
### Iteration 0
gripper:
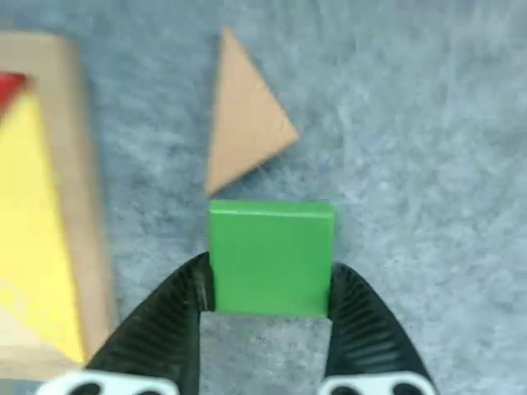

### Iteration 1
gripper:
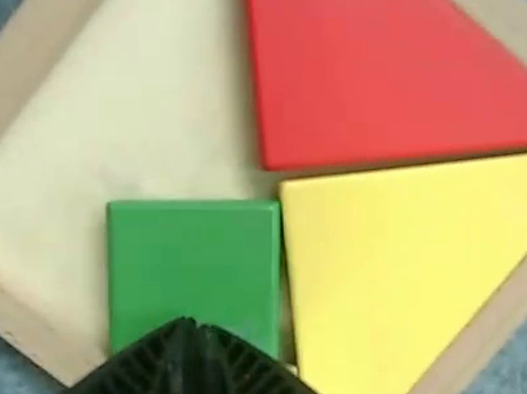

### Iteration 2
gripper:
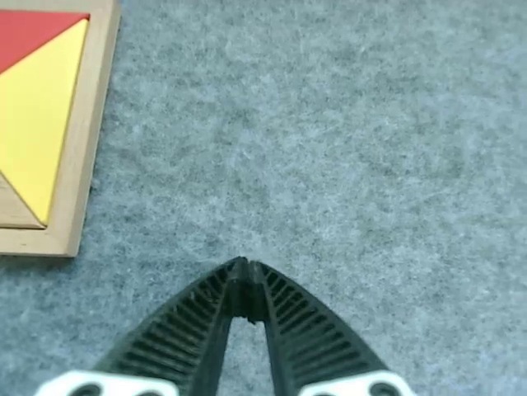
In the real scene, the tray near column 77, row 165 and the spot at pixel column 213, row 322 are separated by 9.2 centimetres, point to point.
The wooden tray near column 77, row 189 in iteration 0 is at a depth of 11.3 centimetres.
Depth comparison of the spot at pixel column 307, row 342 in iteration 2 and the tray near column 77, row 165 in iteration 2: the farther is the tray near column 77, row 165 in iteration 2.
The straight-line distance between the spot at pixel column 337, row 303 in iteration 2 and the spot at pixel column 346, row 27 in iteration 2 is 12.9 centimetres.
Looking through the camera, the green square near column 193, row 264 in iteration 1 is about 11.7 centimetres away.
